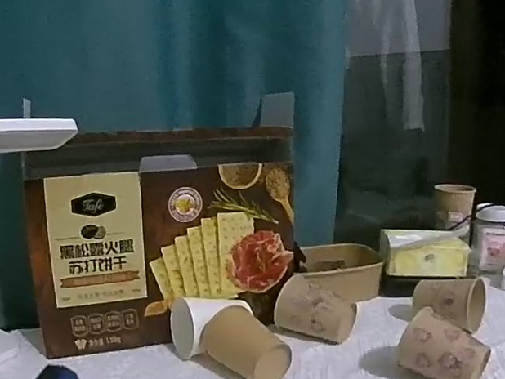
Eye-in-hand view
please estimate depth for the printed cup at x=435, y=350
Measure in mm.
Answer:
Its depth is about 484 millimeters.
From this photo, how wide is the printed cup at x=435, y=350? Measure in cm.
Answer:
I'd say 6.1 centimeters.
